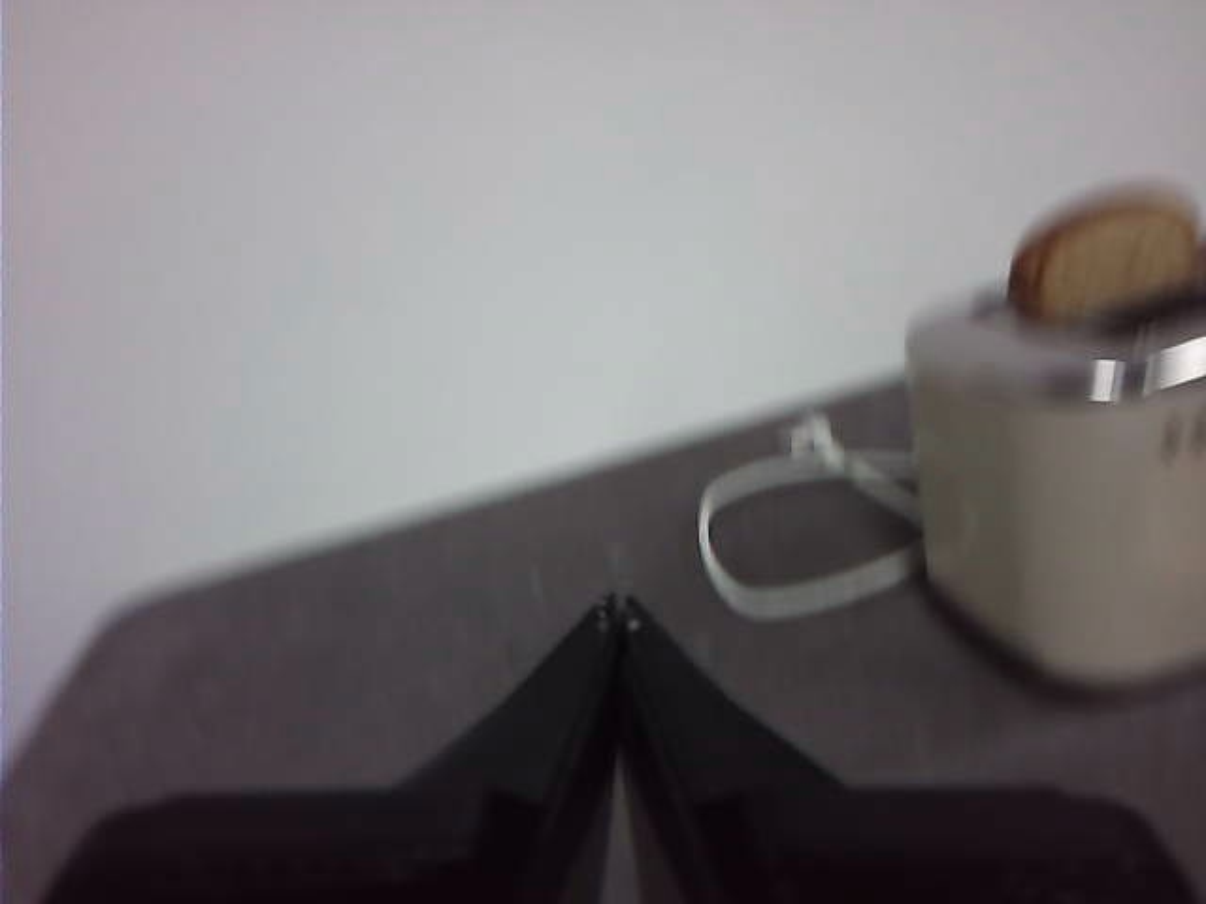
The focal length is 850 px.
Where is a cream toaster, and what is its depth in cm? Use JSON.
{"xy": [1061, 434], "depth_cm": 35.9}
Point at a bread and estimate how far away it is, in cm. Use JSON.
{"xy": [1120, 249], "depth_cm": 43.6}
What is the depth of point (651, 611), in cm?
58.7
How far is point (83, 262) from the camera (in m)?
0.690
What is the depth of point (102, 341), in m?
0.713
